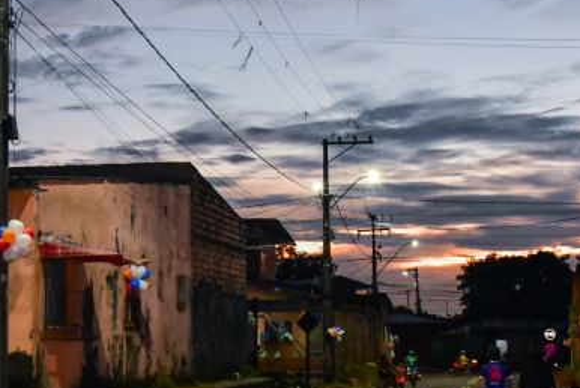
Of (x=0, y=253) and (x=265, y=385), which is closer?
(x=0, y=253)

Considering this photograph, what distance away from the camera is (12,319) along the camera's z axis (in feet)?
66.6

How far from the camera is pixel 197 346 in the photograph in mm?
31958

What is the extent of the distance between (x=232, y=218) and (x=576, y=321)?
2742cm

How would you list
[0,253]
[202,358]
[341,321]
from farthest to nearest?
[341,321] > [202,358] > [0,253]

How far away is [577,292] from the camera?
5654 cm

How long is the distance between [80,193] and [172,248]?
23.5 feet

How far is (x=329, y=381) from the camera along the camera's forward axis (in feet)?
169

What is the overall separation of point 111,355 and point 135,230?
3.68 meters

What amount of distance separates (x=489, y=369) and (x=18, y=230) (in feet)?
27.0

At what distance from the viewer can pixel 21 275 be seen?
20179 millimetres

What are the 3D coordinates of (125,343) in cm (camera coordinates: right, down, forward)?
(-396, 359, 2582)

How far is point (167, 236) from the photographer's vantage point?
98.3 feet

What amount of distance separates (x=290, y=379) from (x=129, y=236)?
1561 cm

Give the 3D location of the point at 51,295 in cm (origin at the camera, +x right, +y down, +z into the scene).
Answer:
(-489, 208, 2194)

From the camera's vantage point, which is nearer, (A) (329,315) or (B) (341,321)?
(A) (329,315)

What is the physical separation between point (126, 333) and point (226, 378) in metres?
8.99

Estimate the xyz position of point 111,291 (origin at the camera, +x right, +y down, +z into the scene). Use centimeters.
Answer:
(-417, 227, 2508)

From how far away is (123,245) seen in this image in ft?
85.6

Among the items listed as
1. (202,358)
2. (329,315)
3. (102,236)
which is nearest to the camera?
(102,236)

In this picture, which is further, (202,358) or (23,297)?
(202,358)

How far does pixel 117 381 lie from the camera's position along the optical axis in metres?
25.0

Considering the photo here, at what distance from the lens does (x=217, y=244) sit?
115 ft
